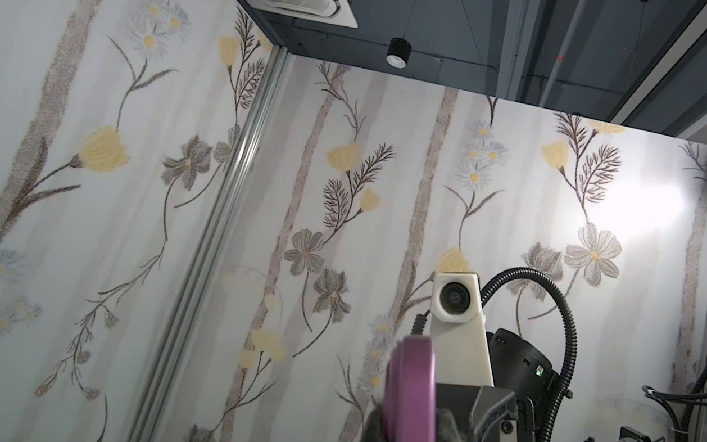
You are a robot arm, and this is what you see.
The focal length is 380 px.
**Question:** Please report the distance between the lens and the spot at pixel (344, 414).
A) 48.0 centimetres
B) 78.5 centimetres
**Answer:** B)

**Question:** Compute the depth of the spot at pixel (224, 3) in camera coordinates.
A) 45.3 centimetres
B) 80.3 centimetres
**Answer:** B)

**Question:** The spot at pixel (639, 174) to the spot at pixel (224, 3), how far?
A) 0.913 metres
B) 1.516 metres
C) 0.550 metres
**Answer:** A)

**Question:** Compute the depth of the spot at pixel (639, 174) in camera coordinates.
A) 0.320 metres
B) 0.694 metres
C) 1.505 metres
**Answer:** B)

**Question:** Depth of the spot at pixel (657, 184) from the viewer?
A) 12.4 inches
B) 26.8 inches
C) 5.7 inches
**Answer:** B)

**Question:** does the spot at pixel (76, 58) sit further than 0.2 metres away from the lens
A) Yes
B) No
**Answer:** A)

